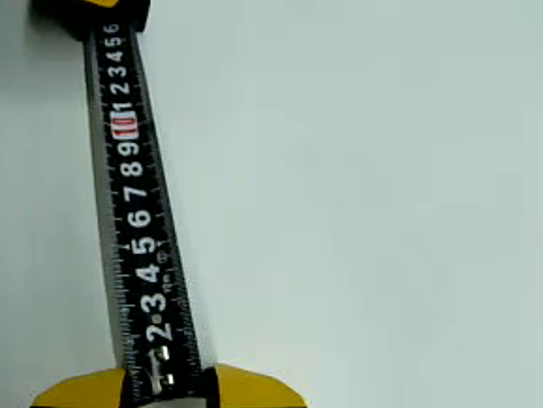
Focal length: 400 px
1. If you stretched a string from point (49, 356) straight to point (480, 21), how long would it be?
Roughly 0.327 metres.
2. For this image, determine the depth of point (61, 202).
Approximately 0.137 metres.
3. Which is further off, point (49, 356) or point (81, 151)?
That would be point (81, 151).
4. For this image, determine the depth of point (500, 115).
It's 0.213 metres away.
